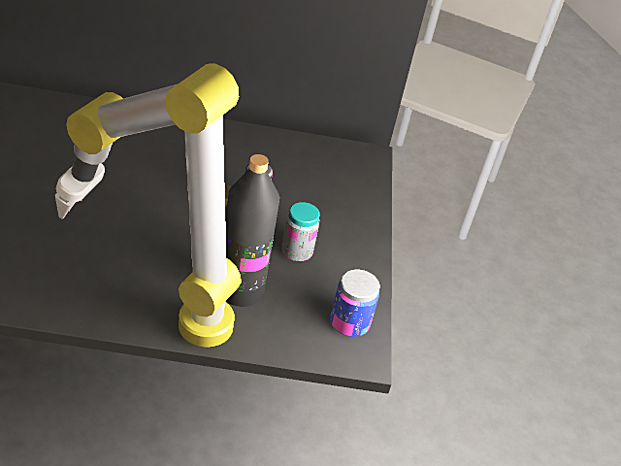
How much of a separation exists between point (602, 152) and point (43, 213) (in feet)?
8.49

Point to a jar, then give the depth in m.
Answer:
(301, 231), 1.696 m

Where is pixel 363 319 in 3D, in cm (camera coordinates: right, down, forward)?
(9.5, 15.6, 160.1)

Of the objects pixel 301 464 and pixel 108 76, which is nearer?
pixel 108 76

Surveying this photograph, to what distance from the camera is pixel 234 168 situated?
1.94 m

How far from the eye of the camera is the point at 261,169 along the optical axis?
1466 mm

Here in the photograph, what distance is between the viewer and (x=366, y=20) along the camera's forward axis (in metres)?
2.00

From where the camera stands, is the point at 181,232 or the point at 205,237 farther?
the point at 181,232

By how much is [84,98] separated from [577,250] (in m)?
1.90

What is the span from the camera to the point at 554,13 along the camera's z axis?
9.577 feet

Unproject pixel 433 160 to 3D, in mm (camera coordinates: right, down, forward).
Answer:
(474, -279, 3447)

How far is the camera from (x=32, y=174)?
5.994 feet

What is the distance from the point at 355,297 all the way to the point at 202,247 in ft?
0.98

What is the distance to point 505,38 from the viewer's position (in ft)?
13.95

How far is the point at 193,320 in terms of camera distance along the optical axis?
1.56 meters

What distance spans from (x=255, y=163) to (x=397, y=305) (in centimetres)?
147.5

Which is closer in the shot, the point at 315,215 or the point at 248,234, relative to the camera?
the point at 248,234

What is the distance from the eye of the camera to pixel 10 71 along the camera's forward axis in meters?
2.16
